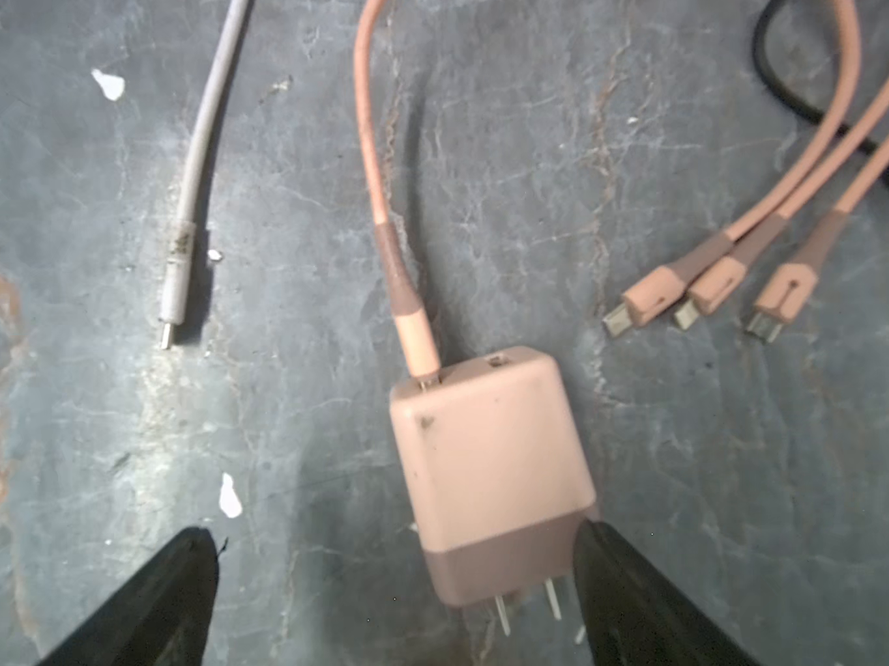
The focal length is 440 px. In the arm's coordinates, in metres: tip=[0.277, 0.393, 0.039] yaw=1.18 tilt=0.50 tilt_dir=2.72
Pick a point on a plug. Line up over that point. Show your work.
Plug: pixel (488, 483)
Going straight down, the gripper lands at: (385, 490)
Offset right in the image ≈ 0.024 m
Offset up in the image ≈ 0.010 m
Image right, in the arm's axes = (cos(yaw), sin(yaw)) = (cos(1.18), sin(1.18)) = (0.381, 0.925)
Image up, in the arm's axes = (-sin(yaw), cos(yaw)) = (-0.925, 0.381)
Move = offset right × image right + offset up × image up = 0.024 × (0.381, 0.925) + 0.010 × (-0.925, 0.381) = (0.000, 0.026) m
Target = tip + move = (0.277, 0.393) + (0.000, 0.026) = (0.277, 0.419) m
Length of the move = √(0.000² + 0.026²) = 0.026 m
Lined up to begin with (within 0.02 m)? 0.026 ≥ 0.02, so no
